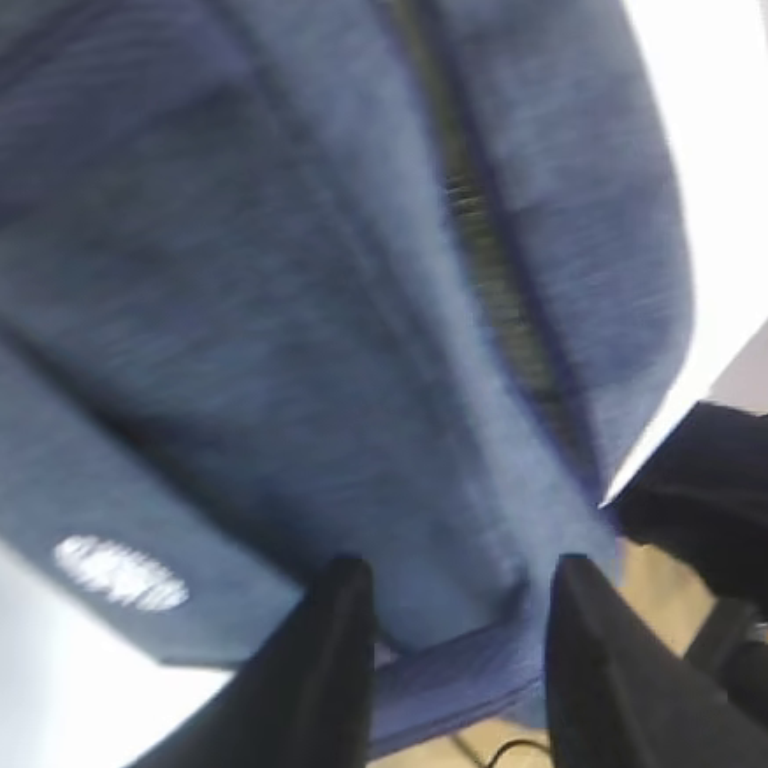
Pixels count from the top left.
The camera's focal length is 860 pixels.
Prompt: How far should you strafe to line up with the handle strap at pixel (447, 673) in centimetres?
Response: Left 0.3 cm

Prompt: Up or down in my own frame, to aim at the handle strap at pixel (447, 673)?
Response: Down

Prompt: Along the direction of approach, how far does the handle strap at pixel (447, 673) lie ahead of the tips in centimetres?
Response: 0.8 cm

